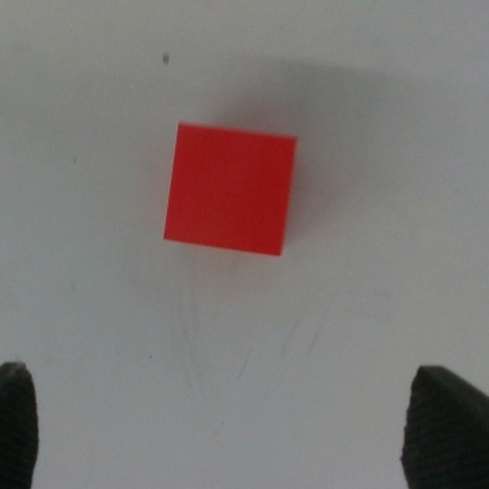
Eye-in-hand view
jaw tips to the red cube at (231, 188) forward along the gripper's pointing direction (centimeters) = 14.2
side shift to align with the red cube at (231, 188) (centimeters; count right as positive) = +1.2
